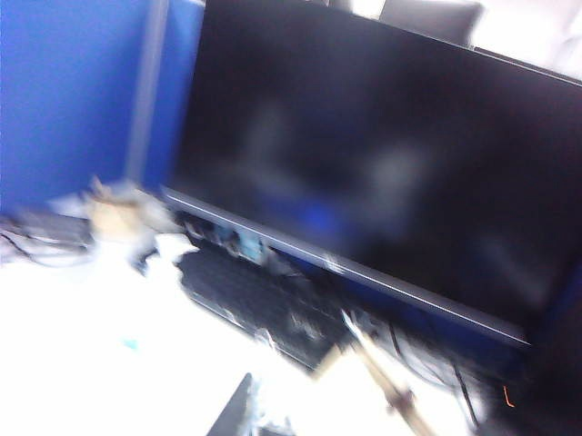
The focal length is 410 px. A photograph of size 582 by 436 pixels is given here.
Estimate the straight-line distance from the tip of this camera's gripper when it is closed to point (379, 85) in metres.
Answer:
0.504

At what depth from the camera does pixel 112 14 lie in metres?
0.740

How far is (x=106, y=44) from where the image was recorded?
759 millimetres

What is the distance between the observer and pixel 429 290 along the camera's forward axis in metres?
0.633

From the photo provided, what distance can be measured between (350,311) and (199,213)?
30.6cm

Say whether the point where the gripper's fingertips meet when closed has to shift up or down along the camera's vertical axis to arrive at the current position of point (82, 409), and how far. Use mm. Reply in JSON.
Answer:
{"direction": "down", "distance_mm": 185}

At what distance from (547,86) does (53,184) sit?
0.820 m

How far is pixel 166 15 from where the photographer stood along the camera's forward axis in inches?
32.19

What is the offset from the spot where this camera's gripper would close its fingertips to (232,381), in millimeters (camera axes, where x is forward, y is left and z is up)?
(475, 79, -190)

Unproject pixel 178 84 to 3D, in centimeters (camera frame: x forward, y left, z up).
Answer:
(86.2, 24.4, 27.4)

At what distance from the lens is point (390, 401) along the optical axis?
0.447 m

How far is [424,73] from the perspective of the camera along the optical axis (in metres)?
0.521

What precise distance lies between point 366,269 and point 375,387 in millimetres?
211

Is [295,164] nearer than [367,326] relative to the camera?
Yes

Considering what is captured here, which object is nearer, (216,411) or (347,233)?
(216,411)

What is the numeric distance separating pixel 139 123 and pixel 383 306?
25.68 inches

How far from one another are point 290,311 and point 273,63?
382 mm

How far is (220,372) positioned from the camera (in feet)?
1.901

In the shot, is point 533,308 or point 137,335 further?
point 533,308

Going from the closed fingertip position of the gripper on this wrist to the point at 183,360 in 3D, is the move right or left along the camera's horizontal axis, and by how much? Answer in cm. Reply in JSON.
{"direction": "left", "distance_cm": 14.9}

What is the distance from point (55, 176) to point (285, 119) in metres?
0.486

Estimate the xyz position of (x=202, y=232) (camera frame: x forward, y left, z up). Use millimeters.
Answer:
(820, 186, -31)

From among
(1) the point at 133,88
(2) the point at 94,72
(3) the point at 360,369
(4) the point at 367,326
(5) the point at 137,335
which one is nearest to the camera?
(3) the point at 360,369

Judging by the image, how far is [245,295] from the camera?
67.8 centimetres

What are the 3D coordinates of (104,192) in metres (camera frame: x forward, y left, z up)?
(0.852, 0.394, 0.050)

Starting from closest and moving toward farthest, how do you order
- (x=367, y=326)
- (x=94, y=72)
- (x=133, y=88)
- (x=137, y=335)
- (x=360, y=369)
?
(x=360, y=369) < (x=137, y=335) < (x=367, y=326) < (x=94, y=72) < (x=133, y=88)

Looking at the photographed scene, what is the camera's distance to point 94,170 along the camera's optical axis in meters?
0.867
